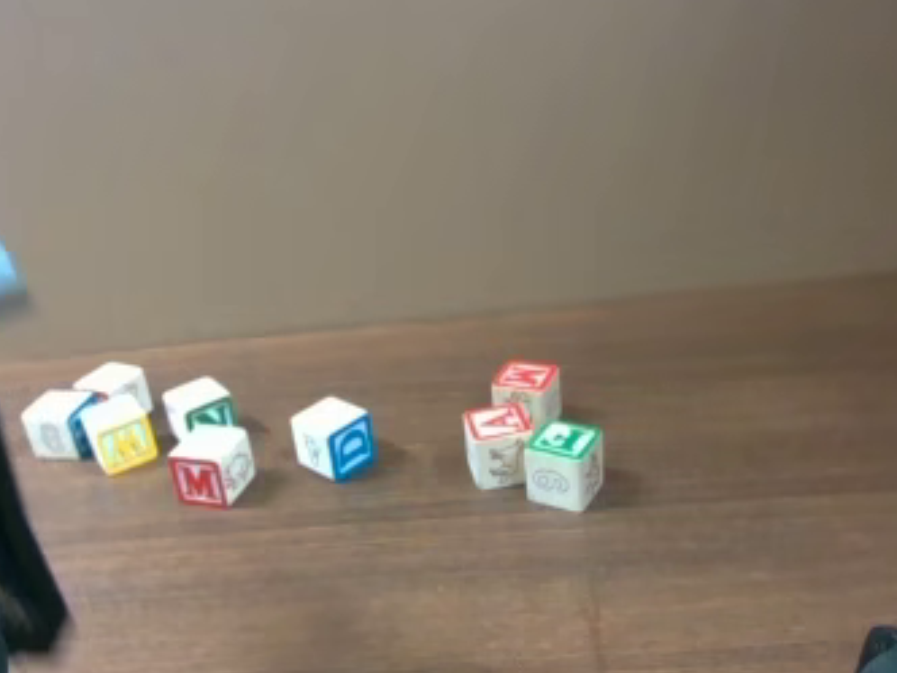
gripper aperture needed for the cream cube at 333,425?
approximately 4.2 cm

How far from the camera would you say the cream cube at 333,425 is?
approximately 45.7 cm

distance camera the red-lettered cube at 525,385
approximately 47.5 cm

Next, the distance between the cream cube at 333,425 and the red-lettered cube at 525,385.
approximately 10.5 cm

